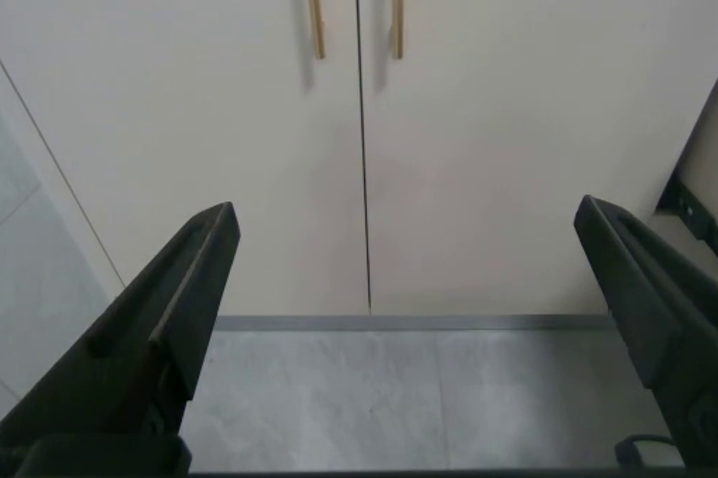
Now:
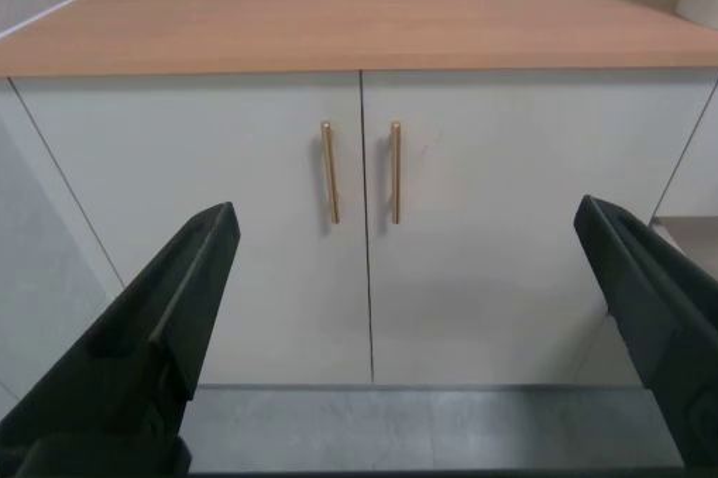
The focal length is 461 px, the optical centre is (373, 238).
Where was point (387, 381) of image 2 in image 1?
[386, 311]
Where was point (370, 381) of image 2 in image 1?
[367, 310]
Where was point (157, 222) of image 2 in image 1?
[97, 72]
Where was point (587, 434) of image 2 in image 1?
[621, 376]
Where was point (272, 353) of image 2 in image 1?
[250, 270]
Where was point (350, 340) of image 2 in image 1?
[342, 251]
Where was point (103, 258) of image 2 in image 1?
[36, 131]
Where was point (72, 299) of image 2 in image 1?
out of view
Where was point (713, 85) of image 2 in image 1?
out of view
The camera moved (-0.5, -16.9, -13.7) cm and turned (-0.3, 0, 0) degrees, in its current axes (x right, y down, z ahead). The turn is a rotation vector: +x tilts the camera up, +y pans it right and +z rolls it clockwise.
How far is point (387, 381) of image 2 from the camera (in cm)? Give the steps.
Same point in image 1: (386, 311)
Lens distortion: small
Without the rotation = (386, 311) rotated by (0.3, 0, 0) degrees = (386, 309)
Shift in y = 309 - 381 = -72 px
Pixels from centre = 309 - 238 = 71 px
Depth = (focal length * move down - pixels from centre * move ahead) / shift = (461 * (-16.9) - 71 * (-13.7)) / (-72) = (-7790.9 - (-972.7)) / (-72) = -6818.2 / (-72) = 94.7 cm
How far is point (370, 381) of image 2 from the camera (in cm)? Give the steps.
Same point in image 1: (367, 310)
Lens distortion: small
Without the rotation = (367, 310) rotated by (0.3, 0, 0) degrees = (367, 308)
Shift in y = 308 - 381 = -73 px
Pixels from centre = 308 - 238 = 70 px
Depth = (focal length * move down - pixels from centre * move ahead) / shift = (461 * (-16.9) - 70 * (-13.7)) / (-73) = (-7790.9 - (-959)) / (-73) = -6831.9 / (-73) = 93.6 cm
